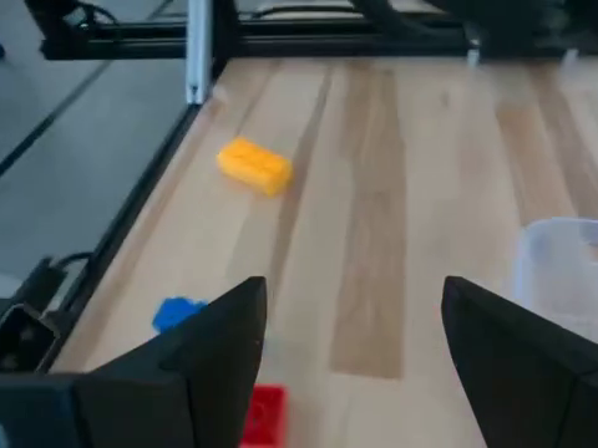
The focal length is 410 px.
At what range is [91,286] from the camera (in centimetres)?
31.4

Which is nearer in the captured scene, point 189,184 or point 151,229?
point 151,229

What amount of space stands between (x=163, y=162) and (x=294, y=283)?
201mm

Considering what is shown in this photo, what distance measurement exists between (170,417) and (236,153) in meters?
0.33

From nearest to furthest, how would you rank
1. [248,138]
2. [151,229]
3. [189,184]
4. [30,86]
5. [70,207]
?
[151,229]
[189,184]
[248,138]
[70,207]
[30,86]

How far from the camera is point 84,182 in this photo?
1.77 metres

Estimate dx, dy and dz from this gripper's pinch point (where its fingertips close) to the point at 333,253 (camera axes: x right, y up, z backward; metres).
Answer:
(0.011, -0.004, -0.201)

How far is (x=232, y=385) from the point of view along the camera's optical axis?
76 millimetres

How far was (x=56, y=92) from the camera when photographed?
2333mm

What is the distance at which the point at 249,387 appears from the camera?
8.8 cm

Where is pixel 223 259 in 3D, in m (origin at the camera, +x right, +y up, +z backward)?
(-0.059, -0.028, -0.318)

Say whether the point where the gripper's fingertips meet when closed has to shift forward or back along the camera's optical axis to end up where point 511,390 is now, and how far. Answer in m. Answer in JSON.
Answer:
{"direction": "back", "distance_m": 0.036}

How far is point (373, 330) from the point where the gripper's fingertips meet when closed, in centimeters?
16.7

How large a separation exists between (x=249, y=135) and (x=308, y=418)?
28.5 centimetres

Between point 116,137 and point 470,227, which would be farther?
point 116,137

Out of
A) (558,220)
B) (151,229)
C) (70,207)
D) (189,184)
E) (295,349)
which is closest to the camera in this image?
(295,349)

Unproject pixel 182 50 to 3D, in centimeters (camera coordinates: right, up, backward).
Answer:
(-15.6, 23.4, -54.7)

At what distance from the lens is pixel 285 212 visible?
1.128ft

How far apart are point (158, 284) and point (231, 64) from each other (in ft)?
1.10

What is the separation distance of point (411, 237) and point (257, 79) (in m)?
0.30

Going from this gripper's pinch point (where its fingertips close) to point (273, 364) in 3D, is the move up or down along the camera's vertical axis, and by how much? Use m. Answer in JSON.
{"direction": "down", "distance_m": 0.071}

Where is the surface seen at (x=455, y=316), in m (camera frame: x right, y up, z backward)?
(0.037, -0.022, -0.095)

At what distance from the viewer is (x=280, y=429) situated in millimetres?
214

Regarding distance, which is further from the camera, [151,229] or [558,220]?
[151,229]

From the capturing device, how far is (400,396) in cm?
23.5

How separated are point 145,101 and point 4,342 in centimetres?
214.6

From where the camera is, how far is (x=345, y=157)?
381 mm
